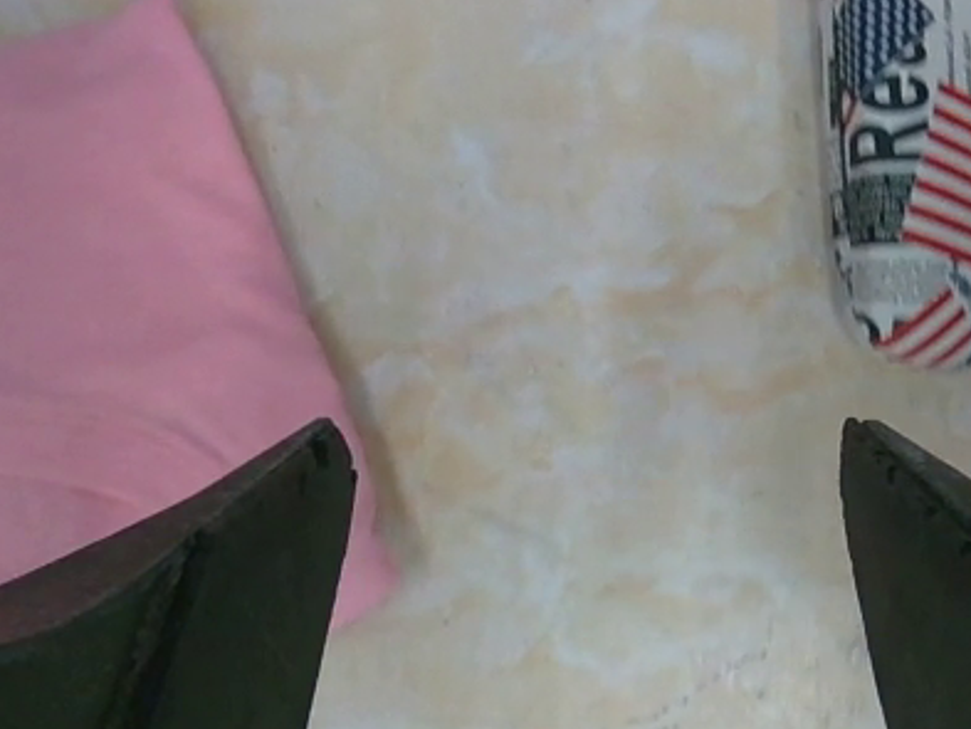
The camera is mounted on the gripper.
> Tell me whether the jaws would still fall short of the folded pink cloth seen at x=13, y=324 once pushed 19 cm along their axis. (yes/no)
No.
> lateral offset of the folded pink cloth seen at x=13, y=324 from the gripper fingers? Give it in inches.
6.3 in to the left.
